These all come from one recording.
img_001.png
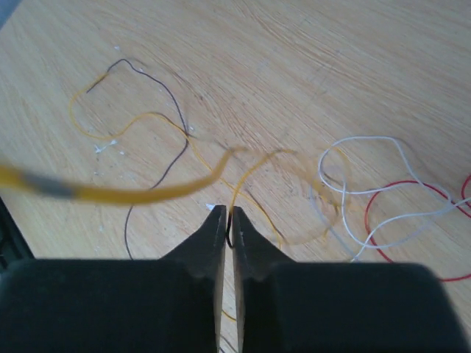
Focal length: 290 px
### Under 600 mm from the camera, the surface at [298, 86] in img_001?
yes

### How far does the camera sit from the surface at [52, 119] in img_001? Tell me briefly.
463 mm or so.

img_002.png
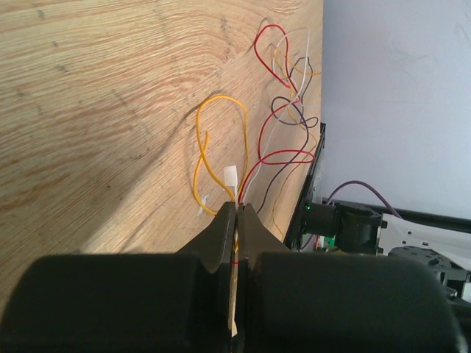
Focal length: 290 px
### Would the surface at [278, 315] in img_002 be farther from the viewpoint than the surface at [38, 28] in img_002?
no

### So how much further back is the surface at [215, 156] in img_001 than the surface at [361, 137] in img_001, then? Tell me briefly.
Around 54 mm, I think.

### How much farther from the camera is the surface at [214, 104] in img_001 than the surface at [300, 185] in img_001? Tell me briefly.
Roughly 54 mm.

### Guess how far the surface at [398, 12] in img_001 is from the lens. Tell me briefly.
Depth: 306 mm.

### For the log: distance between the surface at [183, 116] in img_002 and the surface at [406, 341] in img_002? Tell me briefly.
Roughly 164 mm.

